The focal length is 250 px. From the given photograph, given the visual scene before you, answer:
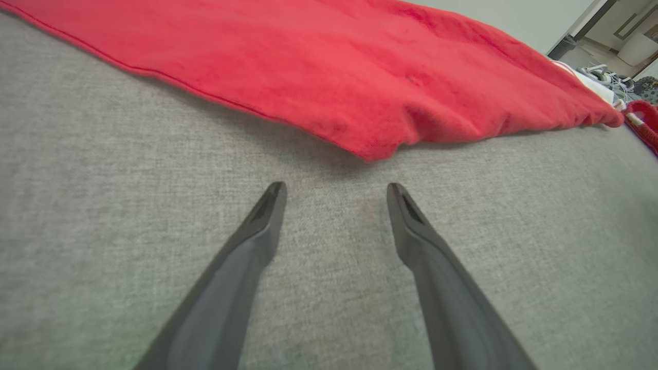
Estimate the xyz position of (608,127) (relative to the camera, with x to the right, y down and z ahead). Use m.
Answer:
(0.301, -0.051, 0.254)

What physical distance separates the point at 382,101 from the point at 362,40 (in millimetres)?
59

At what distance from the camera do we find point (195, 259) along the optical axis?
0.253ft

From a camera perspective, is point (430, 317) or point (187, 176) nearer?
point (430, 317)

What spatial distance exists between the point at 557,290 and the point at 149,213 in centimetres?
17.7

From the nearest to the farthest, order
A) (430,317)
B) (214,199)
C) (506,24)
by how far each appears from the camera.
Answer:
1. (430,317)
2. (214,199)
3. (506,24)

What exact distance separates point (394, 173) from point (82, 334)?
0.12 meters

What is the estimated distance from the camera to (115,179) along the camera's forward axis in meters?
0.08

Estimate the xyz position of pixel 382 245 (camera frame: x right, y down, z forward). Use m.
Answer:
(0.021, 0.028, 0.099)

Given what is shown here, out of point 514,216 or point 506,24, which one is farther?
point 506,24

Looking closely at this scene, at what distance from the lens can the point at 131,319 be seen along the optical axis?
0.07 metres

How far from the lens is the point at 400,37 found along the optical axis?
0.19m

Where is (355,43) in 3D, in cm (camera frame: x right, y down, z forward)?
(1.5, -7.6, 14.4)

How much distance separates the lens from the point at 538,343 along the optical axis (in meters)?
0.10

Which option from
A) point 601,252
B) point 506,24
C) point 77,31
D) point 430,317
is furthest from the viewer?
point 506,24

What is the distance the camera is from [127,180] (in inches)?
3.30

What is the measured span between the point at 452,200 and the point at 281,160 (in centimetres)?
8.5

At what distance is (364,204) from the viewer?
0.349 feet

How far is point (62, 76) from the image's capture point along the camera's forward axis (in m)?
0.10

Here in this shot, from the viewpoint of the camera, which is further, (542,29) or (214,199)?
(542,29)

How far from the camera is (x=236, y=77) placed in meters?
0.11

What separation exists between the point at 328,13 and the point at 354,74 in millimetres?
103

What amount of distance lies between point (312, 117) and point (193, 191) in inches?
2.06
